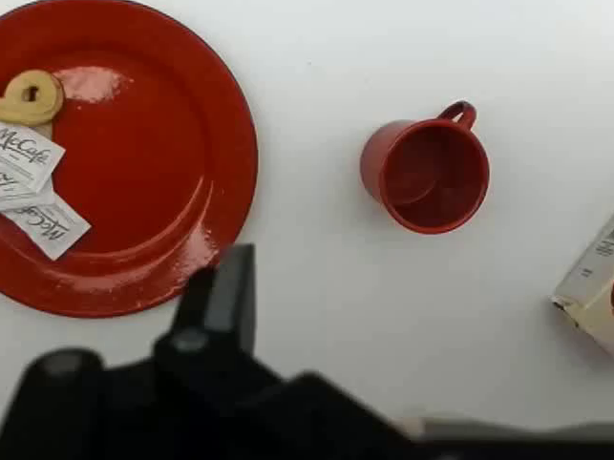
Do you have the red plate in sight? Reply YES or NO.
YES
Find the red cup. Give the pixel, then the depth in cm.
(426, 176), 61.8 centimetres
